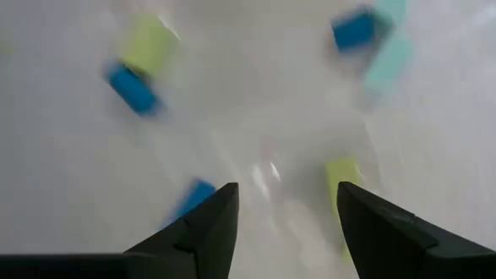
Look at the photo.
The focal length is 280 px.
Splitting the image with a vertical line between the yellow-green block near (x=147, y=46) and the dark blue block near (x=353, y=28), is the yellow-green block near (x=147, y=46) in the left or right part?
left
Listing the dark blue block near (x=353, y=28) and the yellow-green block near (x=147, y=46) by position from left to right, someone accidentally reversed the order. Which ended up first, the yellow-green block near (x=147, y=46) or the dark blue block near (x=353, y=28)?
the dark blue block
